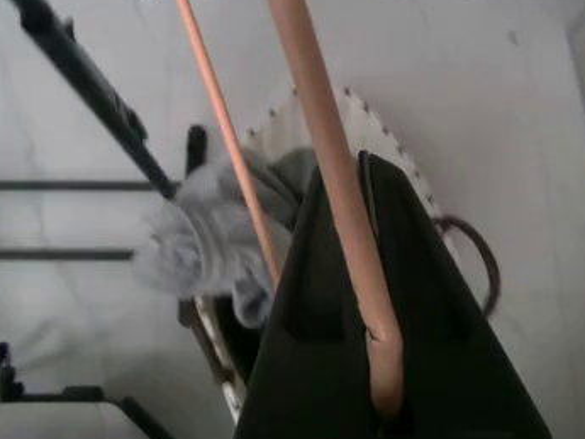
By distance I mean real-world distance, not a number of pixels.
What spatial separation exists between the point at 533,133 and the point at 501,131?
0.240ft

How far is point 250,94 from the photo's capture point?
1.19 metres

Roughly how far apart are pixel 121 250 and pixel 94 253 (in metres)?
0.05

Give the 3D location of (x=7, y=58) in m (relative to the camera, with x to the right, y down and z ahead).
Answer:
(-0.632, -0.359, 1.205)

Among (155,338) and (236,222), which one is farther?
(155,338)

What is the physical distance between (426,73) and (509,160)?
0.871 ft

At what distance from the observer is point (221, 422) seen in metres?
1.06

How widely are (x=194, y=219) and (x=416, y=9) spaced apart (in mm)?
887

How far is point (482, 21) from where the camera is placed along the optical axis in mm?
1236

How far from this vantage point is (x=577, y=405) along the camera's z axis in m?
1.07

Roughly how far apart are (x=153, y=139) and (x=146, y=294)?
324 millimetres

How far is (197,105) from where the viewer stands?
118.6cm

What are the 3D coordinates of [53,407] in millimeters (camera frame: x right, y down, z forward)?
(-344, 271, 810)

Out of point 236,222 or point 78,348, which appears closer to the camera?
point 236,222

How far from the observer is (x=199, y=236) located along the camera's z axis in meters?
0.60

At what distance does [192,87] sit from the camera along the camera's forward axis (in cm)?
119.5

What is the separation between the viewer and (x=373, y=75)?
1.20m

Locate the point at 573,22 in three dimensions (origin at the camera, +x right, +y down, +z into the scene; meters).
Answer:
(0.667, -0.465, 1.237)

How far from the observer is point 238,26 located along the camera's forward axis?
1.22 meters

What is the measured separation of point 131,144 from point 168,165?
1.655 feet

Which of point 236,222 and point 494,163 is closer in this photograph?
point 236,222
